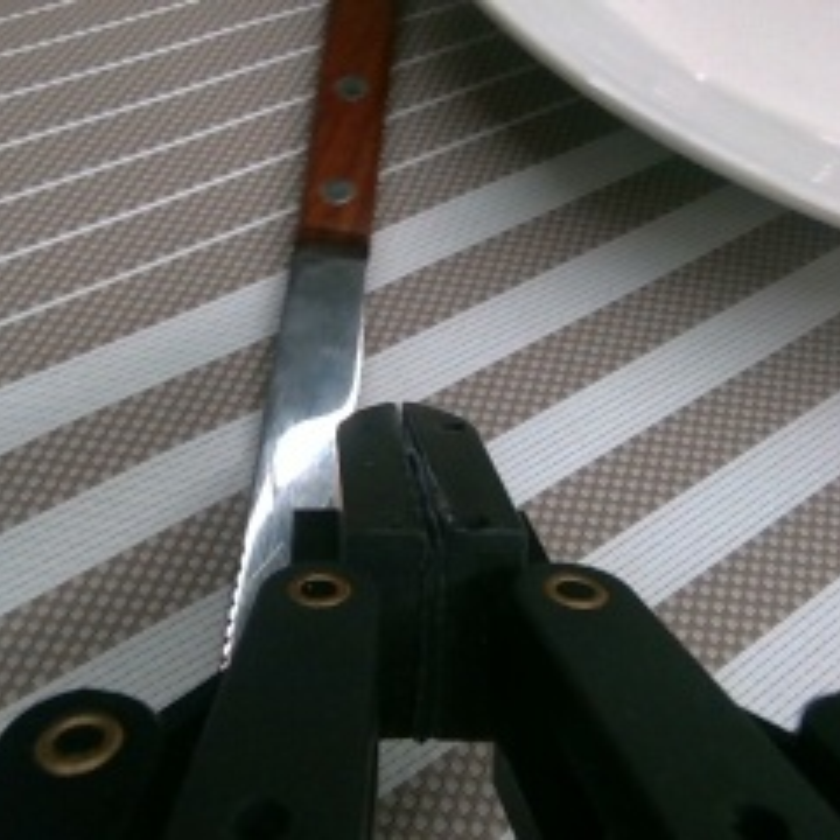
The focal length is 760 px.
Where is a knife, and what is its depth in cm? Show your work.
Position in the image: (320, 341)
Opposite edges: (280, 325), (359, 338)
Apparent span = sqrt((359 - 280)**2 + (338 - 325)**2) = 80 px
Physical span ~ 1.3 cm
Depth = focal length * physical span / apparent span = 760 * 1.3 / 80 = 12.3 cm
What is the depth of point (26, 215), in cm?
13.5
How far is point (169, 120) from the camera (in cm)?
14.9
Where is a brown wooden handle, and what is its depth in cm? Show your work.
Position in the image: (344, 222)
Opposite edges: (315, 118), (384, 126)
Apparent span = sqrt((384 - 315)**2 + (126 - 118)**2) = 69 px
Physical span ~ 1.3 cm
Depth = focal length * physical span / apparent span = 760 * 1.3 / 69 = 14.3 cm
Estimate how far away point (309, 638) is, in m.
0.06
